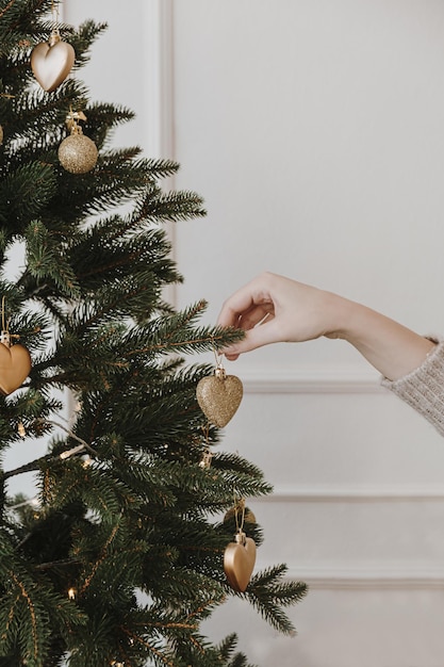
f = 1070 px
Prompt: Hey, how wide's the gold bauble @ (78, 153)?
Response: 4.2 cm.

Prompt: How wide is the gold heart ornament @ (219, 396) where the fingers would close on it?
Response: 4.7 cm.

